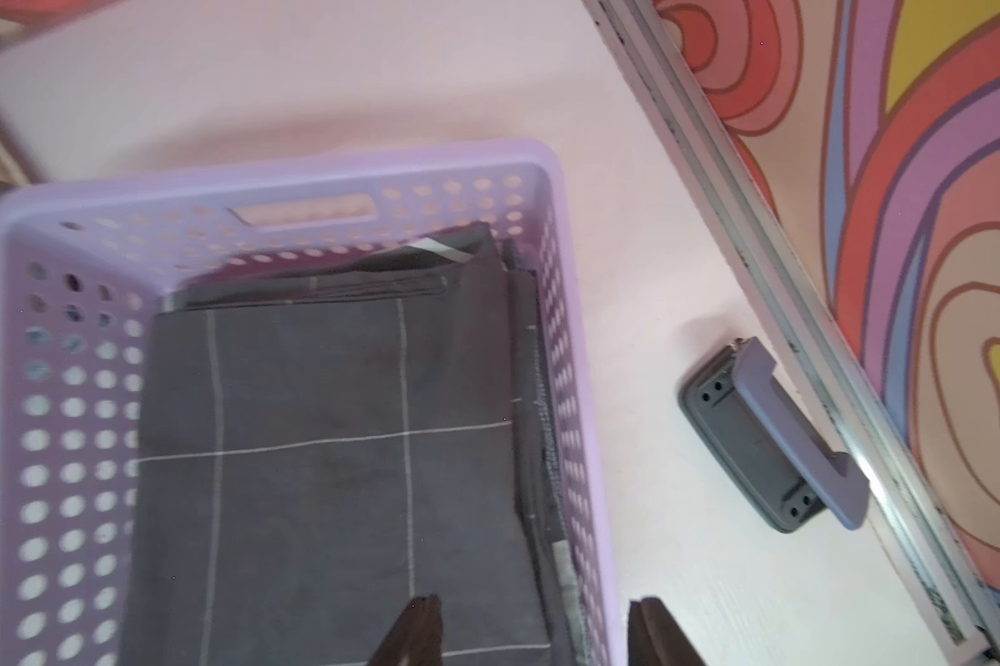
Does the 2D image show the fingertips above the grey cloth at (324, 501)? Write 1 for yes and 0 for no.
0
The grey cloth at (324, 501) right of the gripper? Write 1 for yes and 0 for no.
0
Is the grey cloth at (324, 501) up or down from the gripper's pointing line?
down
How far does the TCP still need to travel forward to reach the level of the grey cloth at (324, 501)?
0.106 m
